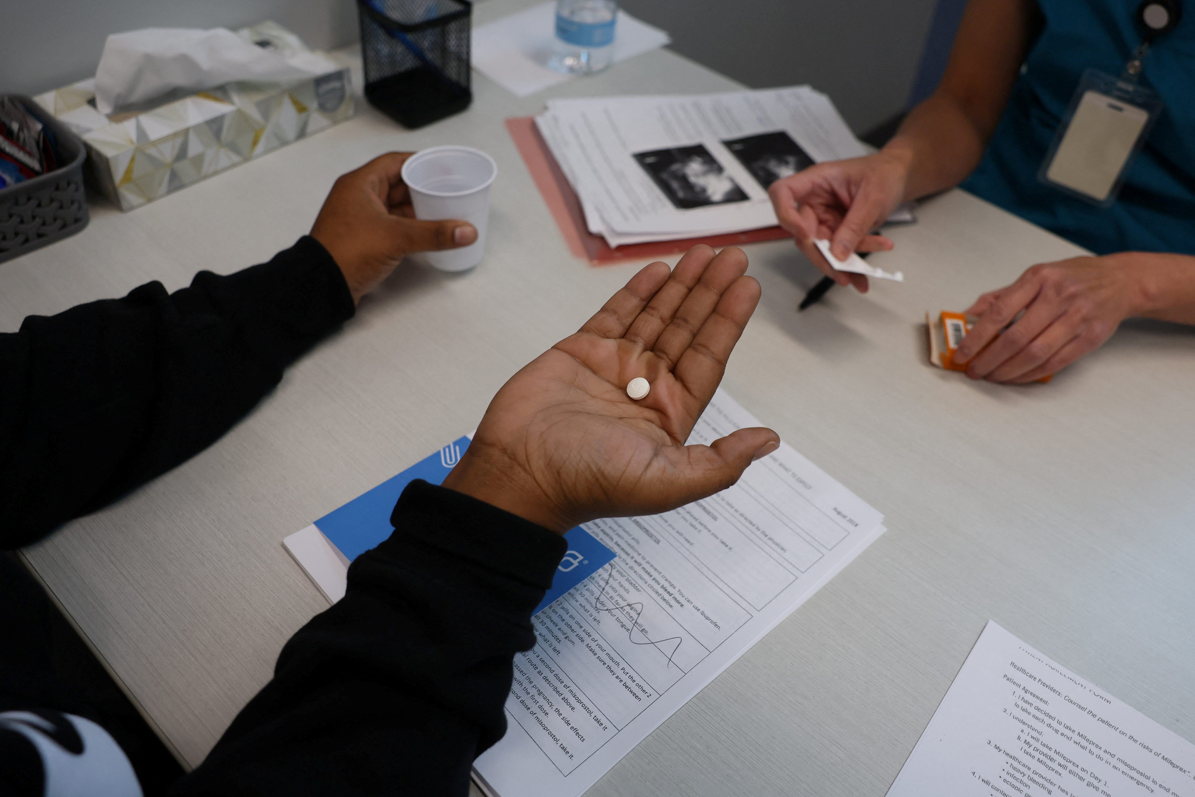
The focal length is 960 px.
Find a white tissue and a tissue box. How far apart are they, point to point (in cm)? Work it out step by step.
White tissue: at (195, 62), depth ≈ 71.0 cm
Tissue box: at (196, 129), depth ≈ 70.7 cm
Difference across the image ≈ 5.1 cm
Depth difference = 71.0 - 70.7 = 0.3 cm
Distance = √(difference across the image² + depth difference²) = √(5.1² + 0.3²) = 5.1 cm
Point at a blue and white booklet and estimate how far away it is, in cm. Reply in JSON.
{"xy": [376, 526], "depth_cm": 53.0}
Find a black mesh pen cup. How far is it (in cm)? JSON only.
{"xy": [416, 51], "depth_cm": 80.7}
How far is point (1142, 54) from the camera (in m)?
0.740
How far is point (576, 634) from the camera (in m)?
0.500
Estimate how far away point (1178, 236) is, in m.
0.794
